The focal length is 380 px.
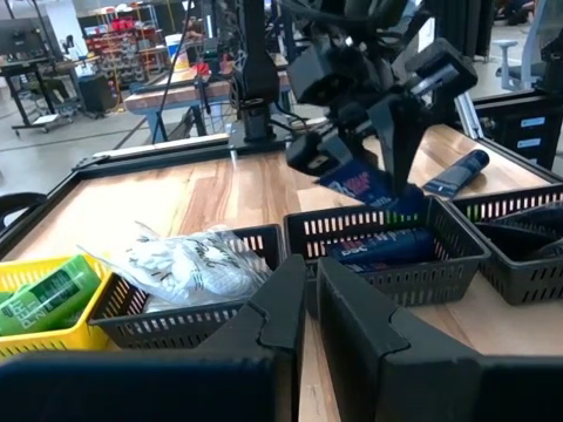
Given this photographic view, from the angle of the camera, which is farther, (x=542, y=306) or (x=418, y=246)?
(x=418, y=246)

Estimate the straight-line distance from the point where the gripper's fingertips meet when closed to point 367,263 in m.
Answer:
0.26

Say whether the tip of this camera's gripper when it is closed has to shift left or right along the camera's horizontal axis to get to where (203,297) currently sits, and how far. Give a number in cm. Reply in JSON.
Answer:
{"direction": "left", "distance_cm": 6.9}

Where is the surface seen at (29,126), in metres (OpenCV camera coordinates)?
(-2.665, -0.901, 3.961)

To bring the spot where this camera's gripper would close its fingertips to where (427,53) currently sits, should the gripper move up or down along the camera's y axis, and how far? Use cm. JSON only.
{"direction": "up", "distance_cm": 14.3}

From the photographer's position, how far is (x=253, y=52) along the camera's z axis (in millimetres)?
649

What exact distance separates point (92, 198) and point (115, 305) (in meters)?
0.41

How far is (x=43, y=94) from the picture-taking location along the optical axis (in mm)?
3974

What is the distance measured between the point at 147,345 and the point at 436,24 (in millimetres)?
677

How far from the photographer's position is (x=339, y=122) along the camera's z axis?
1.196 ft

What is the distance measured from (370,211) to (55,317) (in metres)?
0.30

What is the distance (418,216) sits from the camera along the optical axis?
15.07 inches

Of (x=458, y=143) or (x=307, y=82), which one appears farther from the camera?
(x=458, y=143)

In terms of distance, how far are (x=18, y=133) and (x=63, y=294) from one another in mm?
4582

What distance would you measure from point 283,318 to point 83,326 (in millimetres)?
267

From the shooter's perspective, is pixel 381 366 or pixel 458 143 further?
pixel 458 143

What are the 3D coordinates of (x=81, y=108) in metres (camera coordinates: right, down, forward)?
(-2.244, -1.151, 4.216)

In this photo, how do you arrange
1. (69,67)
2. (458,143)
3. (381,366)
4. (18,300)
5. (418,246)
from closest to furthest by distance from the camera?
1. (381,366)
2. (18,300)
3. (418,246)
4. (458,143)
5. (69,67)

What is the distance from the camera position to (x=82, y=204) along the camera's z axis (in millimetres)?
649

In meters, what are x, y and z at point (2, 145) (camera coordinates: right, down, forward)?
(-2.838, -0.663, 3.799)

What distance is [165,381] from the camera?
0.110ft

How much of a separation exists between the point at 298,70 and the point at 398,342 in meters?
0.31

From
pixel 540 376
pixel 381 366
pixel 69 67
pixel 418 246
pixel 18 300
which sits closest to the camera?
pixel 540 376

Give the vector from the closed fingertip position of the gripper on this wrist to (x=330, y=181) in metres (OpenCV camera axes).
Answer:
(0.034, -0.047, 0.229)

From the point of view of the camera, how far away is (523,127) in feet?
2.44

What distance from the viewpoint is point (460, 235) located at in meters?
0.32

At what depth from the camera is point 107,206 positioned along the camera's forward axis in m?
0.62
